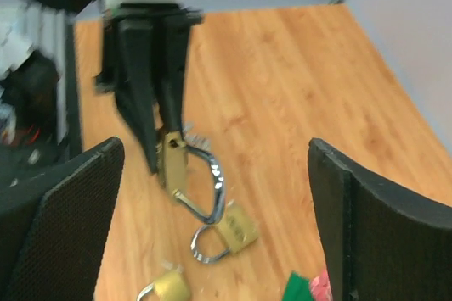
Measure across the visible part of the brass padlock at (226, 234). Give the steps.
Actual span ≈ 10.2 cm
Endpoints: (197, 259), (248, 216)
Span in pixels = √((248 − 197)² + (259 − 216)²) = 67 px
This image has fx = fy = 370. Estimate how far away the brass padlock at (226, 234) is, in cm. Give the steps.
Distance from the camera = focal length × actual span ÷ span in pixels = 370 × 10.2 ÷ 67 = 56.3 cm
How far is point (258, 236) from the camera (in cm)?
58.4
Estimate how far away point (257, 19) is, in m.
0.904
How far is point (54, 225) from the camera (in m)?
0.089
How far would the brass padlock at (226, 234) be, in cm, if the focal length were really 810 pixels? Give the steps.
Distance from the camera = focal length × actual span ÷ span in pixels = 810 × 10.2 ÷ 67 = 123.3 cm
